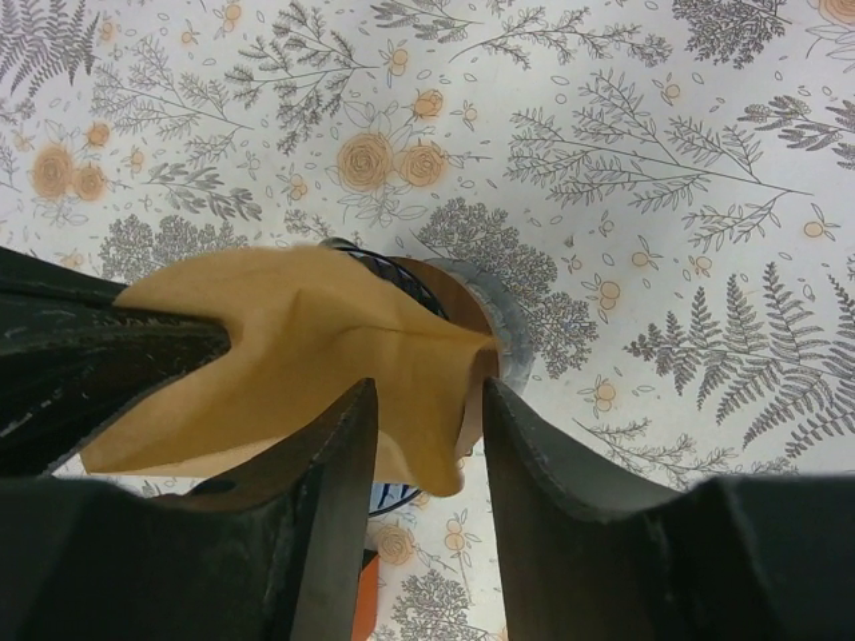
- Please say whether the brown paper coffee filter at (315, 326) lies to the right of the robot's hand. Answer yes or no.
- No.
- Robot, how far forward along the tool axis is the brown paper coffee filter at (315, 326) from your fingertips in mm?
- 21 mm.
